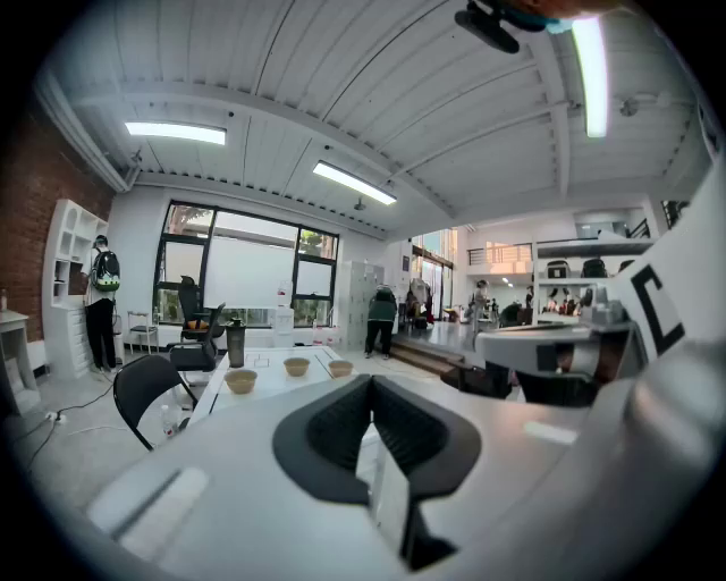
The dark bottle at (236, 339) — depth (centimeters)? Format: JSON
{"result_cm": 61.0}
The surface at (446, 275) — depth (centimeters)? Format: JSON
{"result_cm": 507.2}
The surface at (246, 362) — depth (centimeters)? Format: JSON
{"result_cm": 67.1}
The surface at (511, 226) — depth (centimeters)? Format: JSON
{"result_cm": 403.7}
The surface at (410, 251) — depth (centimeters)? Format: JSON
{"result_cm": 487.0}
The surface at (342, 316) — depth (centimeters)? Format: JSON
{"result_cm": 343.1}
